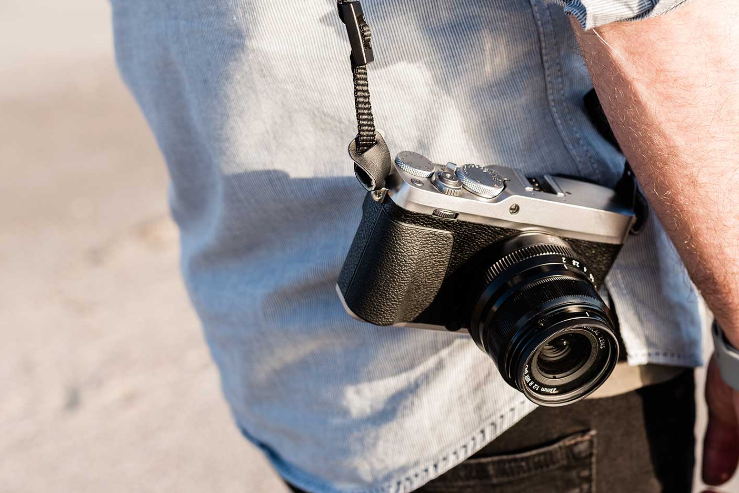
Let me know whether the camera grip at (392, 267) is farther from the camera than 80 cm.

No

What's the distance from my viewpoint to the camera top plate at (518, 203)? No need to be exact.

49 cm

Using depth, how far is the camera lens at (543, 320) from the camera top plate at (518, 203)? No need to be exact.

5 cm

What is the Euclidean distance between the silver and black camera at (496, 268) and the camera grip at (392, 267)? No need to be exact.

5 cm

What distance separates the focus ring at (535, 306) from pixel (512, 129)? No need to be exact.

8 cm

